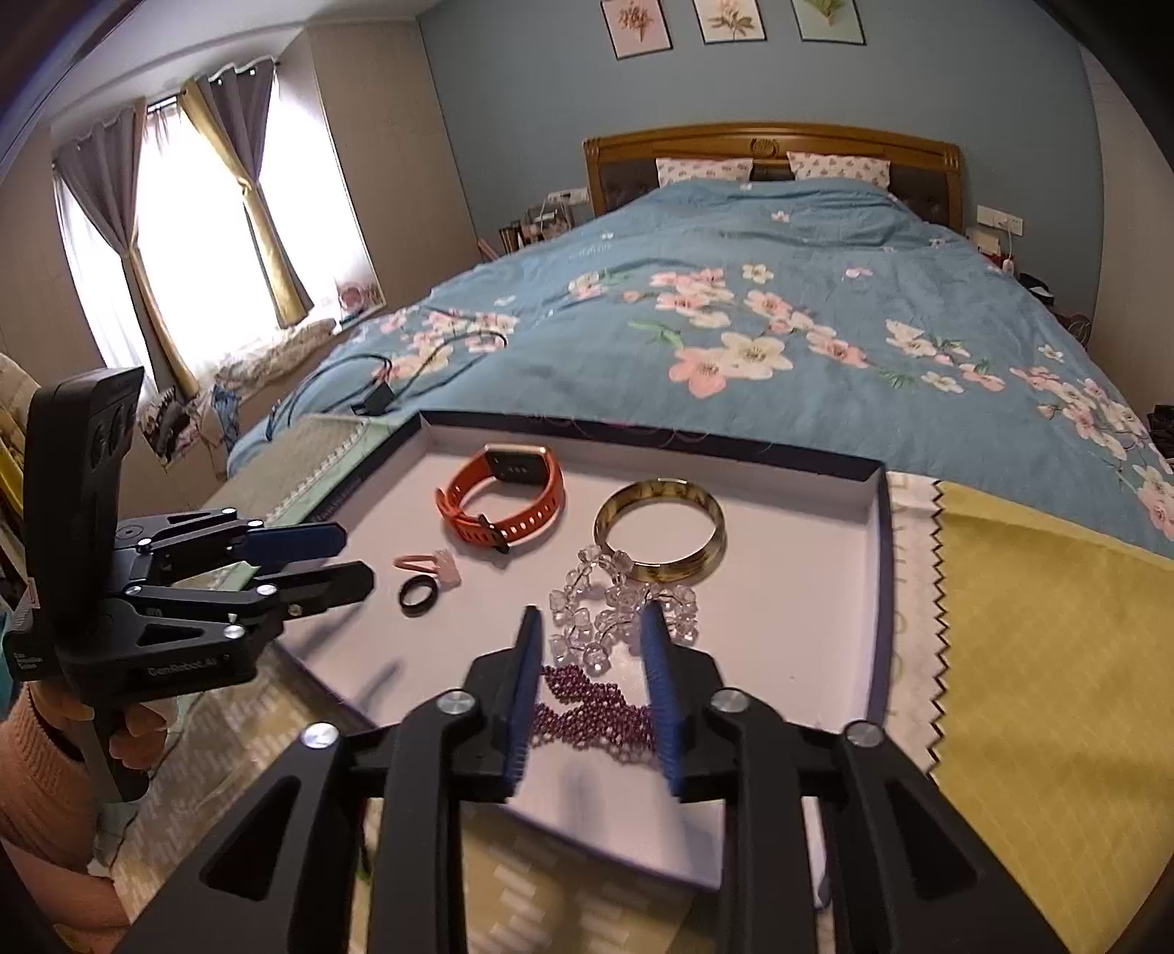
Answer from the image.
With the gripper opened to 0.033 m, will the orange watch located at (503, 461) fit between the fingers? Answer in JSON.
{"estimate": false}
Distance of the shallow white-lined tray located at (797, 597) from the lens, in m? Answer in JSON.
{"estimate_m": 0.174}
